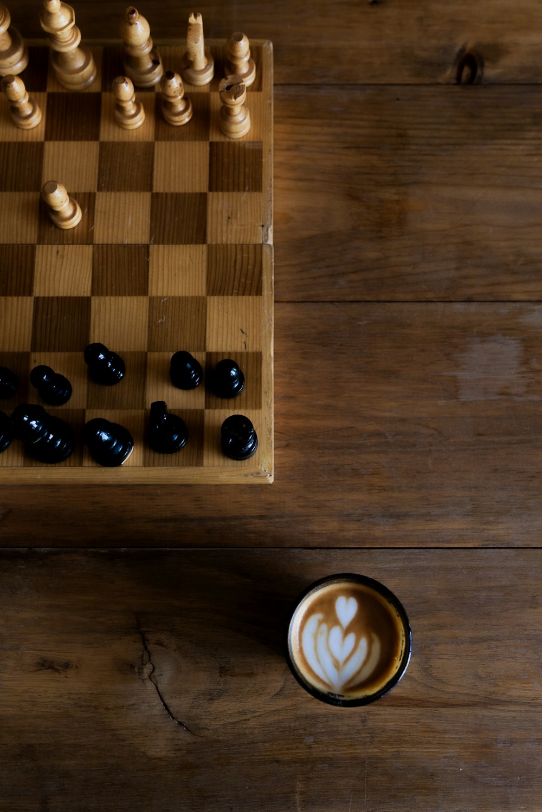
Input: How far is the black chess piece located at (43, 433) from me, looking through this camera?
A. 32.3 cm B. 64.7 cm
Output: B
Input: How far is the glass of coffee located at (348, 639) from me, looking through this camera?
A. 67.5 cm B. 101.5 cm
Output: A
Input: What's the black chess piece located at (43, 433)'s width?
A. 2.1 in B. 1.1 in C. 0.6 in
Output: B
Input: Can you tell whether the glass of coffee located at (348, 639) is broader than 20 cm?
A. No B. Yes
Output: A
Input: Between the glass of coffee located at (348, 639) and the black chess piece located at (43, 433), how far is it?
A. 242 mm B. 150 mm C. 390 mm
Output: A
